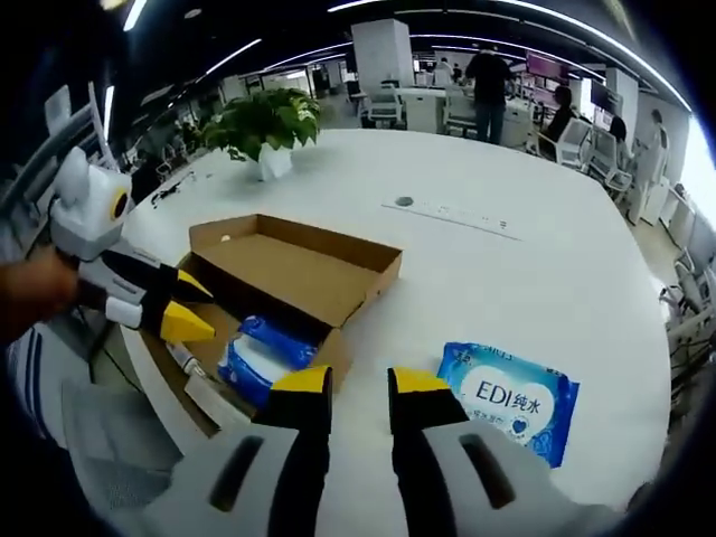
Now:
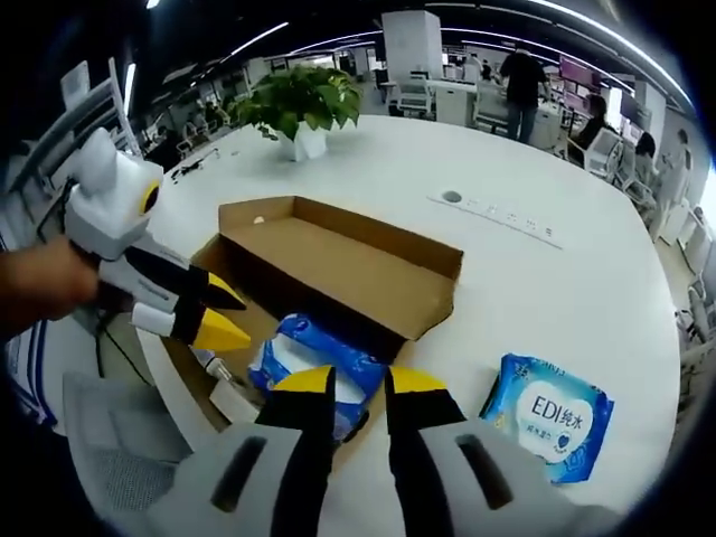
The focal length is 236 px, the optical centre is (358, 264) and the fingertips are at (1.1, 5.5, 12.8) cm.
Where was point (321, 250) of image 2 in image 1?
[276, 260]
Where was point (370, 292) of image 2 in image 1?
[310, 291]
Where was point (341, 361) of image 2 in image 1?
[290, 354]
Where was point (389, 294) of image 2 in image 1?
[327, 292]
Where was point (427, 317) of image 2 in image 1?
[356, 307]
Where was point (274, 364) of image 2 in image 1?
[235, 357]
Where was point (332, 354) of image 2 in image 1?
[282, 347]
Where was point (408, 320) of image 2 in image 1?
[338, 311]
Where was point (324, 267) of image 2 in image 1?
[276, 274]
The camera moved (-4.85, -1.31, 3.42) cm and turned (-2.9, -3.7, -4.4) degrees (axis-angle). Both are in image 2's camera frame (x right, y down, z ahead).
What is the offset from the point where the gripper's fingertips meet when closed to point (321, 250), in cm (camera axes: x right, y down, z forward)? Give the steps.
Match in image 1: (276, 260)
Lens distortion: too large to triangulate
Estimated depth: about 29.8 cm
Right of the camera = (x - centre x) * depth / focal length = (321 - 358) * 29.8 / 236 = -4.7 cm
Down from the camera = (y - centre y) * depth / focal length = (250 - 264) * 29.8 / 236 = -1.8 cm
From the fingertips = (right, down, depth) - fingertips = (-4.7, -1.8, 29.8) - (1.1, 5.5, 12.8) = (-5.8, -7.3, 17.0) cm
If I closed now, would that point be between the fingertips? no
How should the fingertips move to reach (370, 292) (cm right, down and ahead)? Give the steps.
Match in image 1: (310, 291)
Lens distortion: small
With the camera's turn undone = (310, 291) rotated by (2.9, 3.7, 4.4) degrees = (324, 276)
Shift in x = 324 - 370 = -46 px
Pixels from centre = 324 - 358 = -34 px
Depth = (focal length * move right - pixels from centre * move ahead) / shift = (236 * (-4.85) - (-34) * 3.42) / (-46) = (-1144.6 - (-116.28)) / (-46) = -1028.32 / (-46) = 22.4 cm
Right of the camera = (x - centre x) * depth / focal length = (370 - 358) * 22.4 / 236 = 1.1 cm
Down from the camera = (y - centre y) * depth / focal length = (292 - 264) * 22.4 / 236 = 2.7 cm
From the fingertips = (right, down, depth) - fingertips = (1.1, 2.7, 22.4) - (1.1, 5.5, 12.8) = (0.0, -2.8, 9.6) cm
If I closed now, would that point be between the fingertips? no
